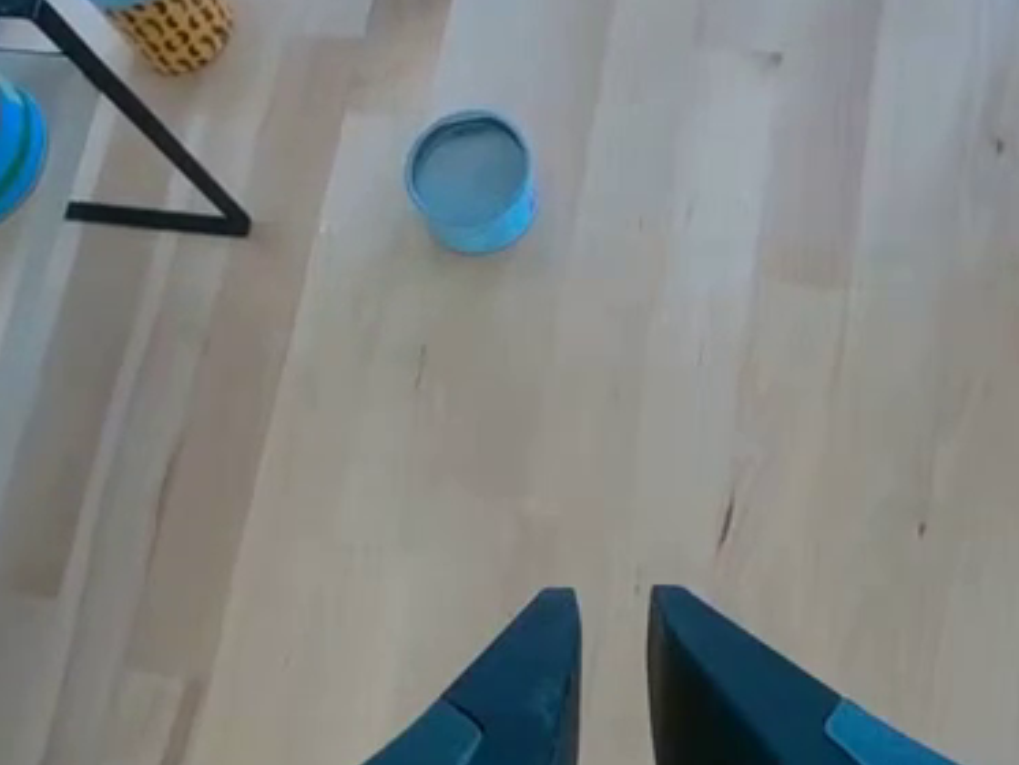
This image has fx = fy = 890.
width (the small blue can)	6.6 cm
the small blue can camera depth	45.0 cm
